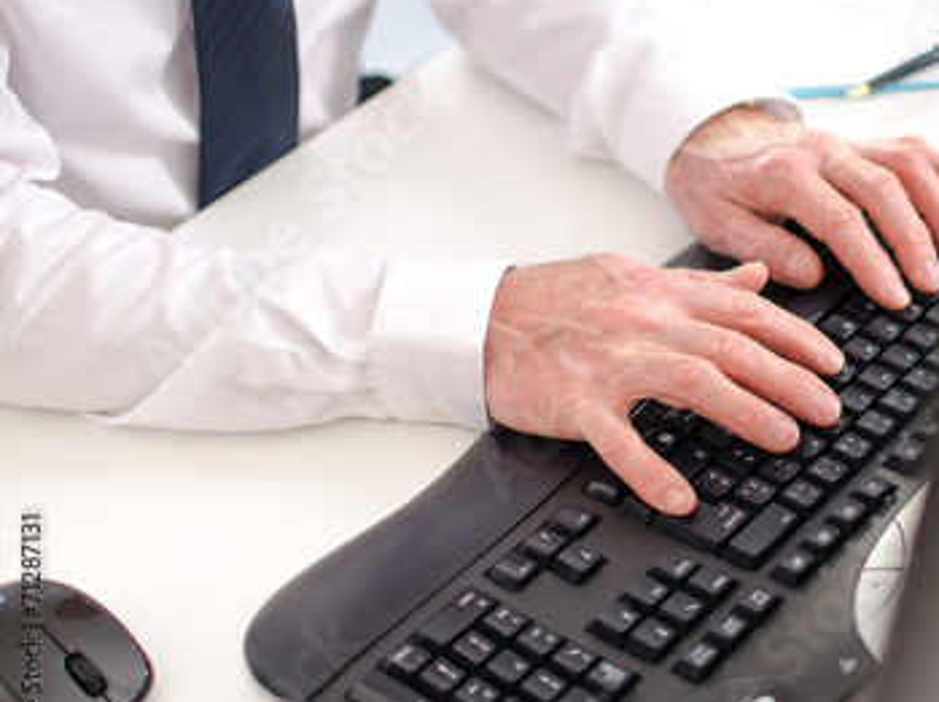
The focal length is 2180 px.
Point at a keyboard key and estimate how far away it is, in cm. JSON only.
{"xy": [703, 525], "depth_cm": 103.9}
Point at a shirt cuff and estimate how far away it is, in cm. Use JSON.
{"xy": [434, 340], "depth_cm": 116.9}
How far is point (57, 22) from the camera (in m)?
1.286
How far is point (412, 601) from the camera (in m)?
1.033
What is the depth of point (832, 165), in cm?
125.1
